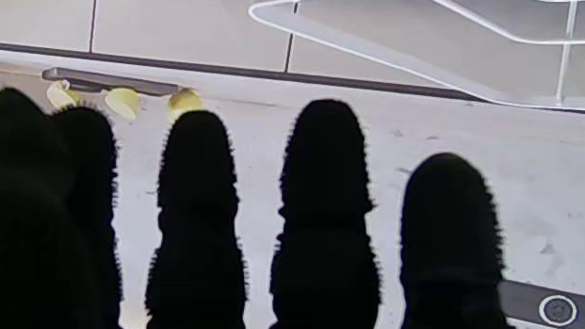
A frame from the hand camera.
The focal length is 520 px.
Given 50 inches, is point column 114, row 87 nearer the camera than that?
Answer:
Yes.
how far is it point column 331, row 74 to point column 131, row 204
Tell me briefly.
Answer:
Close to 10.8 inches.
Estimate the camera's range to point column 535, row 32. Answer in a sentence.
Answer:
That's 20.1 inches.
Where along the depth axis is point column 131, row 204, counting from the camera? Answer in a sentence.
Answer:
I'd estimate 23.3 inches.
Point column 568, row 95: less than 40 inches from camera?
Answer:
Yes.
